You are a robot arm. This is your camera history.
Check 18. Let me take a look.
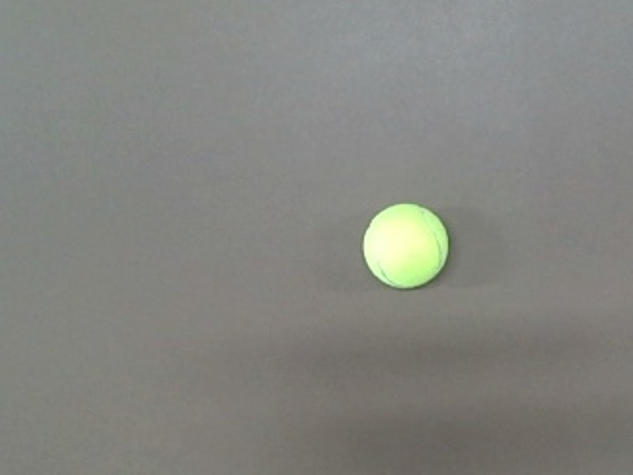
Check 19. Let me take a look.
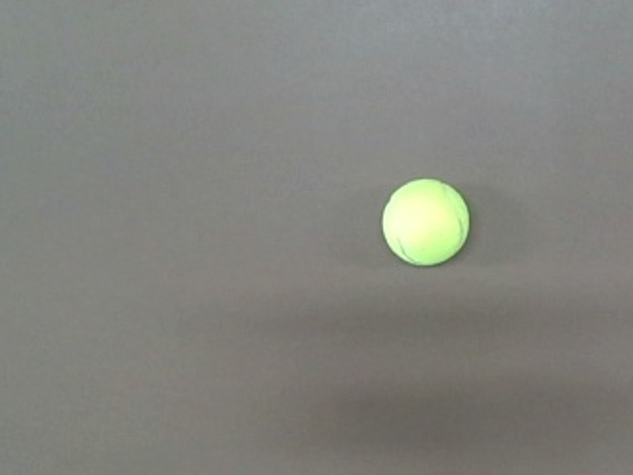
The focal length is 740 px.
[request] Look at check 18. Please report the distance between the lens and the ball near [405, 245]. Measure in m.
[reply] 0.564m
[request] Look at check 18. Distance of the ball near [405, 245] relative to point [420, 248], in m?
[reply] 0.012m
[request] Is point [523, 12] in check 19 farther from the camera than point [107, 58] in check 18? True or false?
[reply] false
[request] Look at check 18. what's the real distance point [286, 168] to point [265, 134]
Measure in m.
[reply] 0.032m
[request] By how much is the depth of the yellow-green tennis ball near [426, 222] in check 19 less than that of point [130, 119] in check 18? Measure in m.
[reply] 0.096m
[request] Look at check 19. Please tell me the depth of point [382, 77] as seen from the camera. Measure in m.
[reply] 0.584m
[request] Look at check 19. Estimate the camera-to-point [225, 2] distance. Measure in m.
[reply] 0.601m
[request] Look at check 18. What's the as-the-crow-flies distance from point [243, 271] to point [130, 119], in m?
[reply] 0.156m
